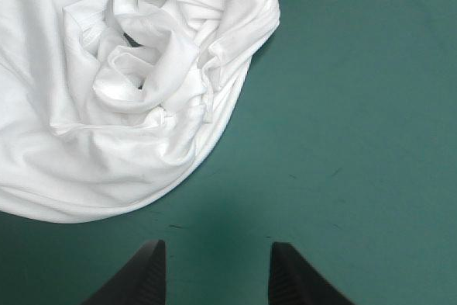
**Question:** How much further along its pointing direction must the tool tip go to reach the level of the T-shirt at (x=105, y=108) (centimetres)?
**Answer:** 19.2 cm

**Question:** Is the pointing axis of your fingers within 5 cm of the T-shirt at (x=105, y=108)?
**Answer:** No

